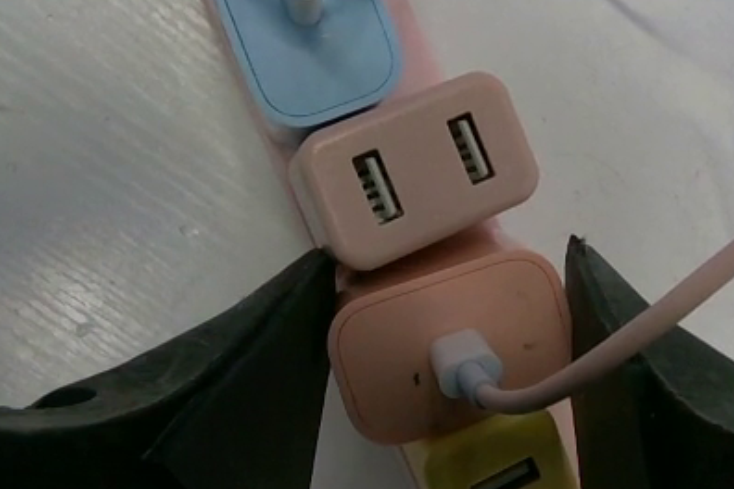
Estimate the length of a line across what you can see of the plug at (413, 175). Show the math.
Physical size ~ 2.4 cm
Edge pixels: (384, 104), (440, 237)
Apparent size = sqrt((440 - 384)**2 + (237 - 104)**2) = 144 px
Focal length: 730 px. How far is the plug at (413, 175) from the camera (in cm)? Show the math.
Depth = focal length * physical size / apparent size = 730 * 2.4 / 144 = 12.2 cm
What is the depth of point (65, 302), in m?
0.171
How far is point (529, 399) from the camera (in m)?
0.101
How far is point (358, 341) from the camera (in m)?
0.122
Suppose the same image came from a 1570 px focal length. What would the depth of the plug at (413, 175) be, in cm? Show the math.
Depth = focal length * physical size / apparent size = 1570 * 2.4 / 144 = 26.2 cm
